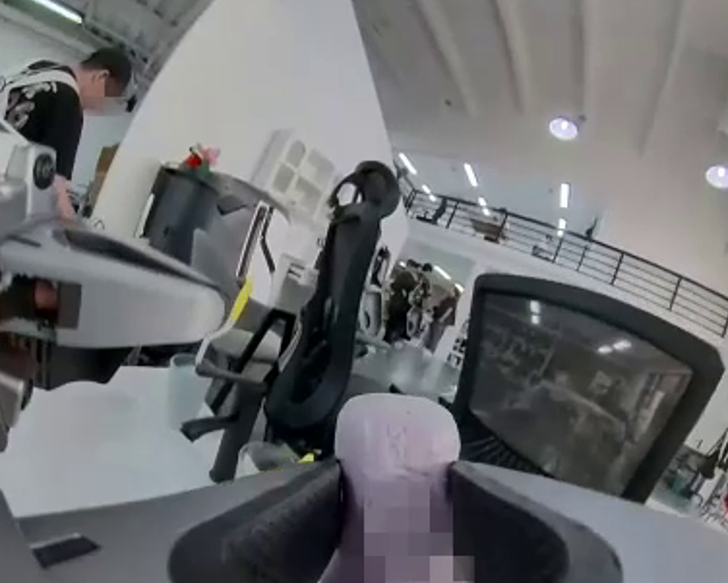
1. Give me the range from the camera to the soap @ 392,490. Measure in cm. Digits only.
9
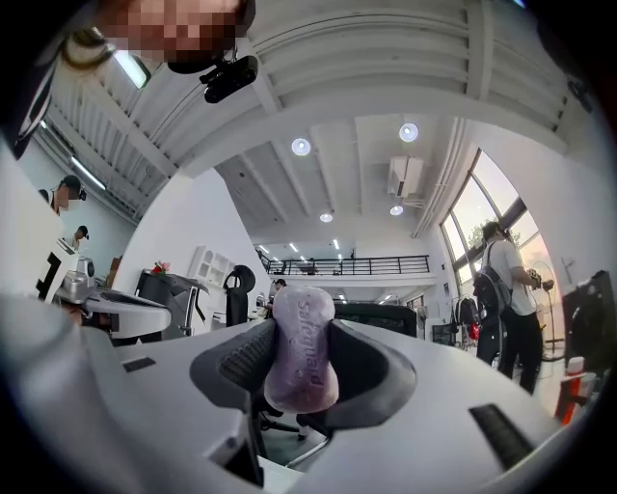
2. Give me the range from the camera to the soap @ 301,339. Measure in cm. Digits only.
9
